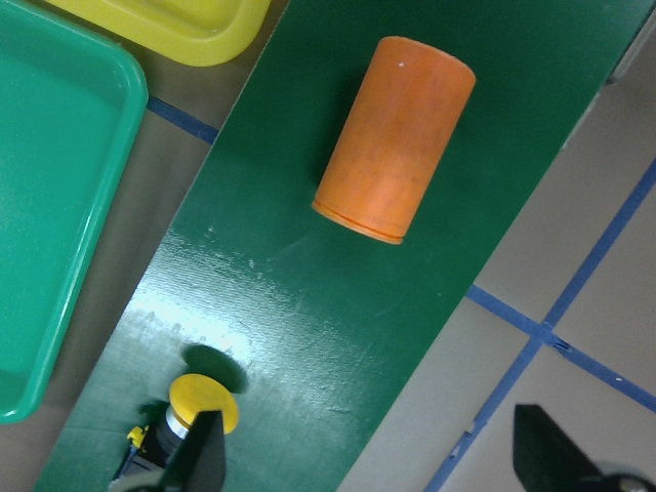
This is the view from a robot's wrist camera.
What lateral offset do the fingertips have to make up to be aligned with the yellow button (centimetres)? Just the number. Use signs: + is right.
-8.2
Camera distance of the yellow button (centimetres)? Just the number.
25.0
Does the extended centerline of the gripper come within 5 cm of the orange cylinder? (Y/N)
N.
